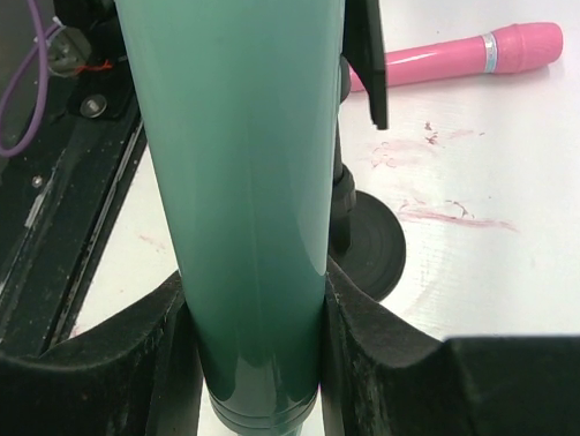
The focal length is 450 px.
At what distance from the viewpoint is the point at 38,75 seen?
52.2cm

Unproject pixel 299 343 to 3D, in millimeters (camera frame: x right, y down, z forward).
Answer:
(2, 30, 109)

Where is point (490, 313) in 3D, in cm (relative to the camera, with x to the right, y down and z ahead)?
(16.2, 7.7, 36.9)

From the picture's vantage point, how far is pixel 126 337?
81mm

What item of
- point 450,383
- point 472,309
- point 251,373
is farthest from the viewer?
point 472,309

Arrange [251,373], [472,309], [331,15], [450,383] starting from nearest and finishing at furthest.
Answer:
[450,383]
[331,15]
[251,373]
[472,309]

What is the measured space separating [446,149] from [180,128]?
0.40 metres

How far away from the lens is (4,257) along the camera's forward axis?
43.6cm

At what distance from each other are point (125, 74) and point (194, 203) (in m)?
0.48

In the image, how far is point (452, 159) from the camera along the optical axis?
0.42m

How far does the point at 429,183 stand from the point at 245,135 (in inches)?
14.68

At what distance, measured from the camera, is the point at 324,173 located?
0.279ft

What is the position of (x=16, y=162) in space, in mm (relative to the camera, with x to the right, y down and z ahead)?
(-295, -60, 478)

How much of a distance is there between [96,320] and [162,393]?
361 mm

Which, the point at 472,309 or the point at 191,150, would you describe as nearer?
the point at 191,150

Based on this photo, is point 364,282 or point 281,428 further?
point 364,282

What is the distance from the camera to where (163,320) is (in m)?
0.09

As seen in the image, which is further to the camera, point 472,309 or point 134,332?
point 472,309

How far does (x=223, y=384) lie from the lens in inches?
4.63

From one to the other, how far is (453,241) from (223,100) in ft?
1.19

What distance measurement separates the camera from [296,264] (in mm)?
92

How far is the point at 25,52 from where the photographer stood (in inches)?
21.25

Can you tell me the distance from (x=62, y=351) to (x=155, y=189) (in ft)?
1.29
